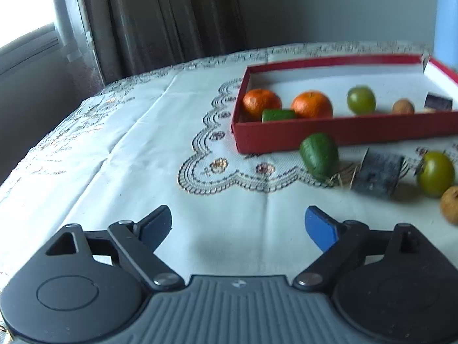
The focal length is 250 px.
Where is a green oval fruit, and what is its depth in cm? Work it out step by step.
Pixel: (319, 156)
Edge pixels: (304, 165), (338, 149)
Span in the image = sqrt((338 - 304)**2 + (165 - 149)**2) = 38 px
Real span ~ 3.0 cm
Distance from the camera = focal length * real span / span in the image = 250 * 3.0 / 38 = 19.7 cm
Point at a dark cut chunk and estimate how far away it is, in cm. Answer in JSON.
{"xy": [378, 176], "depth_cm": 14.8}
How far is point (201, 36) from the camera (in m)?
1.084
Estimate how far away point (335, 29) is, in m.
1.021
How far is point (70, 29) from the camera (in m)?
0.591
